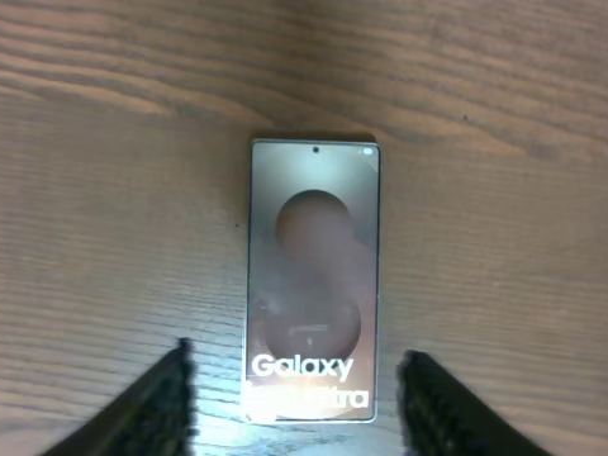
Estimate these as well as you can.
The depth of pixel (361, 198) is 9.5 inches.
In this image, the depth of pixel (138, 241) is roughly 9.4 inches.
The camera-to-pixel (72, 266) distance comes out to 9.3 inches.
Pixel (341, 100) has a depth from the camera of 9.9 inches.
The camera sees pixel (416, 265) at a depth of 9.9 inches.
